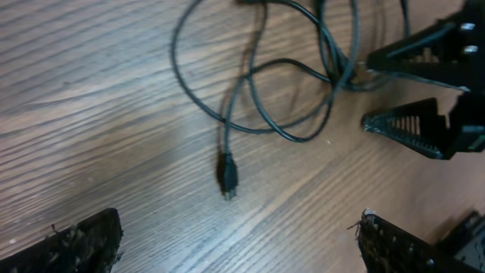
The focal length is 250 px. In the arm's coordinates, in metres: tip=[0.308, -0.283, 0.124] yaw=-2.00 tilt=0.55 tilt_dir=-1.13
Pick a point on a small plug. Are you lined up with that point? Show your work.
Small plug: at (226, 166)
Spot straight below the gripper: (187, 167)
Error right in the image ≈ 0.031 m
Error up in the image ≈ 0.002 m
Image right, in the arm's axes = (cos(yaw), sin(yaw)) = (cos(-2.00), sin(-2.00)) = (-0.416, -0.909)
Image up, in the arm's axes = (-sin(yaw), cos(yaw)) = (0.909, -0.416)
Move = error right · image right + error up · image up = 0.031 · (-0.416, -0.909) + 0.002 · (0.909, -0.416) = (-0.011, -0.029) m
New position = tip + move = (0.308, -0.283) + (-0.011, -0.029) = (0.297, -0.312) m
Distance to move = √((-0.011)² + (-0.029)²) = 0.031 m
Lined up (within 0.02 m)? 0.031 ≥ 0.02, so no
